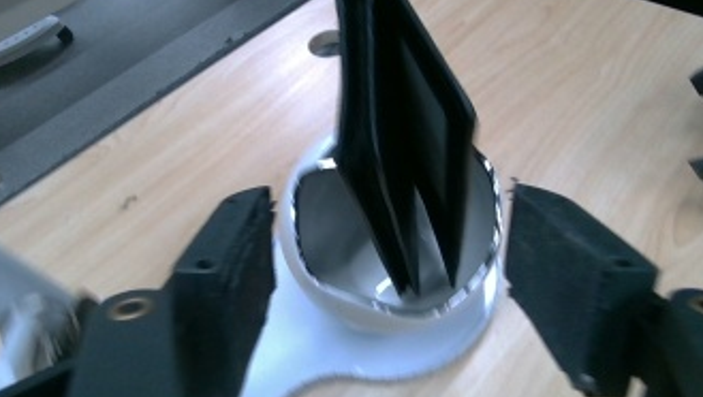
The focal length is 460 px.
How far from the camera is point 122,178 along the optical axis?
1.395ft

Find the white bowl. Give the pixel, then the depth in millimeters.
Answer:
(394, 308), 241 millimeters

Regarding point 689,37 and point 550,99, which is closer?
point 550,99

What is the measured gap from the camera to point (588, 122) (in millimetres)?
402

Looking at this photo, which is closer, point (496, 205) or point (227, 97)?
point (496, 205)

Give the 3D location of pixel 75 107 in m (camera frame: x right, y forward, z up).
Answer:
(-0.815, 1.340, 0.269)

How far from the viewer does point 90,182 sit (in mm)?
426

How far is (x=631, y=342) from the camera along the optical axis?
0.236 feet

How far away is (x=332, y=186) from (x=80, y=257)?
24.3cm

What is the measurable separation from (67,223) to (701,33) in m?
0.62

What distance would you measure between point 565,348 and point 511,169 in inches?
12.66

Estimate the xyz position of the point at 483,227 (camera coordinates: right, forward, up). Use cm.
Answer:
(8.1, 28.4, -1.8)

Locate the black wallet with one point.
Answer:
[402,139]

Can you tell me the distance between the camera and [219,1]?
1578 millimetres

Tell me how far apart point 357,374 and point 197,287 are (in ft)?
0.80

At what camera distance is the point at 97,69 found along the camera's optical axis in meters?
1.44

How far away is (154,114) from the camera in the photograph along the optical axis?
1.544 ft

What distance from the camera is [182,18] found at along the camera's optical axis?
1548 mm

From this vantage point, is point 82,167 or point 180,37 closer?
point 82,167
